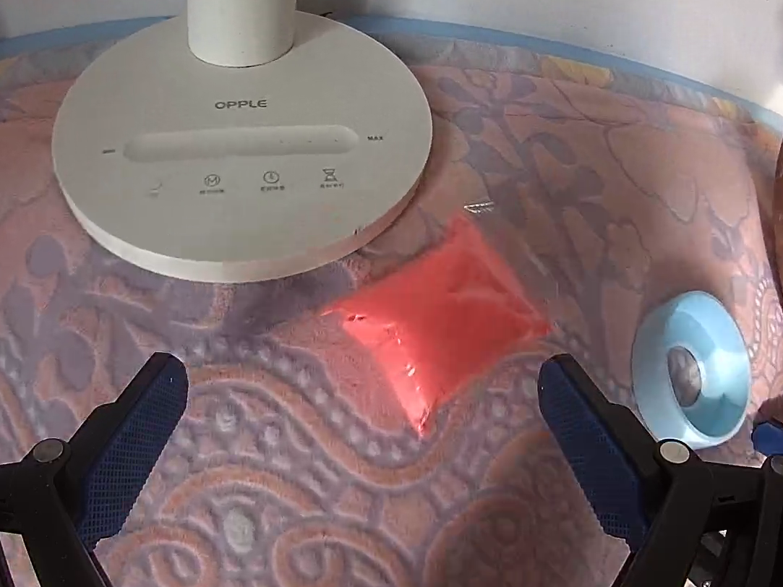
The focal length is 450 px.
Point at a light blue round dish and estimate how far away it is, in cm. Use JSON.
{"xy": [695, 322], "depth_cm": 15.2}
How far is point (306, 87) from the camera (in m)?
0.174
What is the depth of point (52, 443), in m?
0.064
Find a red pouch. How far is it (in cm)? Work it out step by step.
Location: (455, 311)
Edge pixels: (402, 268), (482, 373)
Size in pixels = √((482 − 402)² + (373 − 268)²) = 132 px
Actual size ≈ 3.9 cm
Depth = focal length × actual size ÷ size in pixels = 450 × 3.9 ÷ 132 = 13.3 cm
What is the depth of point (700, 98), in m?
0.281
